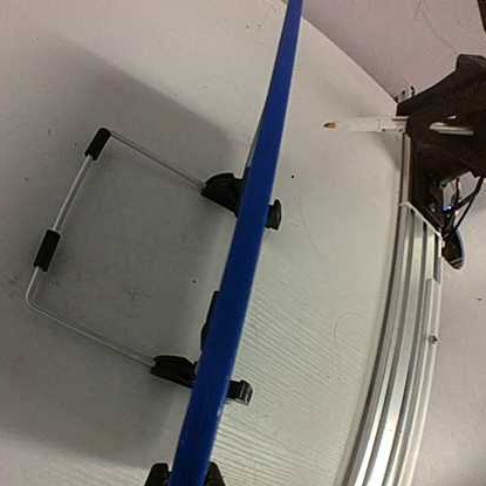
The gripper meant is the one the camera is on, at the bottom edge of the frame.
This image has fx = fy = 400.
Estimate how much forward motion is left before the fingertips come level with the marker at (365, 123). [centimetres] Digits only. 17.1
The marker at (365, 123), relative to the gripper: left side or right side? right
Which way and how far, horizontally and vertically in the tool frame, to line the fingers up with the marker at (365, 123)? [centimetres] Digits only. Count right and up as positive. [10.7, 7.7]
